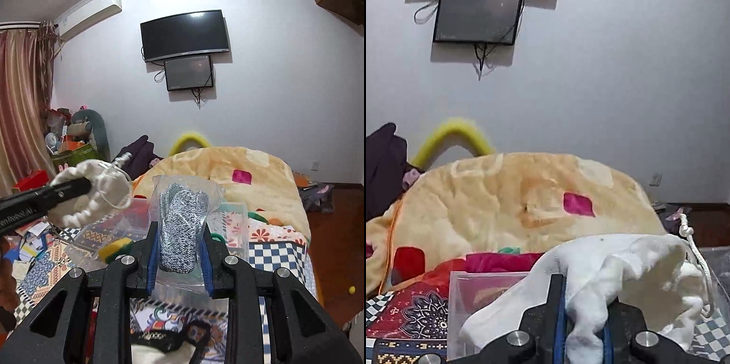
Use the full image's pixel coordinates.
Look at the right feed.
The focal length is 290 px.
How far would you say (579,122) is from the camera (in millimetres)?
1587

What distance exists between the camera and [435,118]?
4.589ft

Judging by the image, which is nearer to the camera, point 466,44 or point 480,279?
point 480,279

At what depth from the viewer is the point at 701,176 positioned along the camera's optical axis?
1963mm

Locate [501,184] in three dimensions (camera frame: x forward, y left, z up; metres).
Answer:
(0.754, 0.122, -0.006)

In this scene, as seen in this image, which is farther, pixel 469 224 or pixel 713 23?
pixel 713 23

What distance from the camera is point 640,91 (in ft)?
5.18

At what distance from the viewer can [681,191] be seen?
197.6cm

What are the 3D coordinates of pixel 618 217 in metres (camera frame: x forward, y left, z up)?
(0.759, -0.189, -0.093)

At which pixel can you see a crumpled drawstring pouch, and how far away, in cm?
[622, 277], 9.2 cm

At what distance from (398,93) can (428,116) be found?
20.9cm

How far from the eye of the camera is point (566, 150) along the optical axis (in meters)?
1.64

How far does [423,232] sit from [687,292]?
1.947 feet

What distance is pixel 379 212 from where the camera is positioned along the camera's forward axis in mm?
645

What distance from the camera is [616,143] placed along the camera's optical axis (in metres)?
1.69

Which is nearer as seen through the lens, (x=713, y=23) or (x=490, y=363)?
(x=490, y=363)

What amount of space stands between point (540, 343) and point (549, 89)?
149.7 centimetres

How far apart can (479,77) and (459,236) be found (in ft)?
3.25
